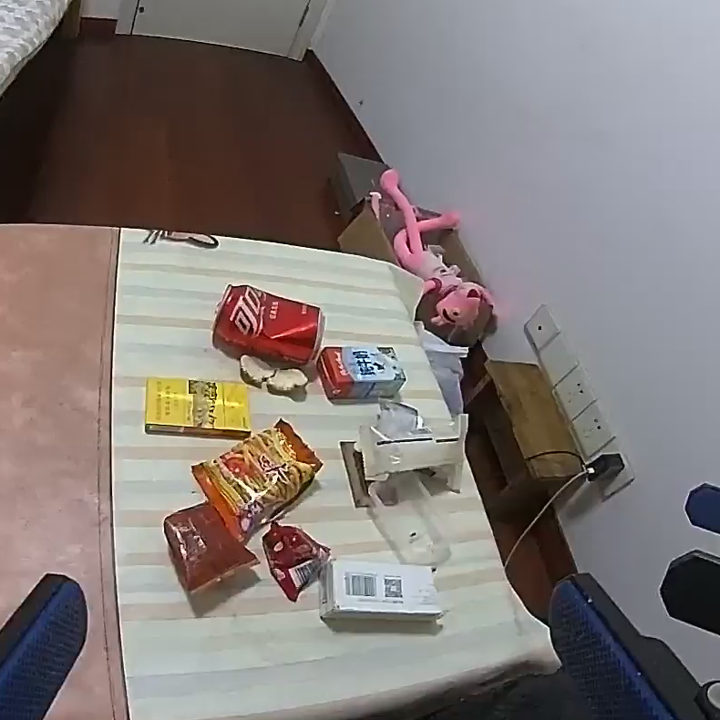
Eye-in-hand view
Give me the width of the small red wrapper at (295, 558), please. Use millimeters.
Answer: 58 millimeters
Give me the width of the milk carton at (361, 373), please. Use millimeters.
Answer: 61 millimeters
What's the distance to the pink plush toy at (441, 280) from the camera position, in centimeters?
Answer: 121.4 centimeters
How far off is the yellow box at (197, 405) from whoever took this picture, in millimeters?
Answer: 526 millimeters
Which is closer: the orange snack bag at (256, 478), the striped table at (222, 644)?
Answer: the striped table
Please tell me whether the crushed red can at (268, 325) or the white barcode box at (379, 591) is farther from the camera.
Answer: the crushed red can
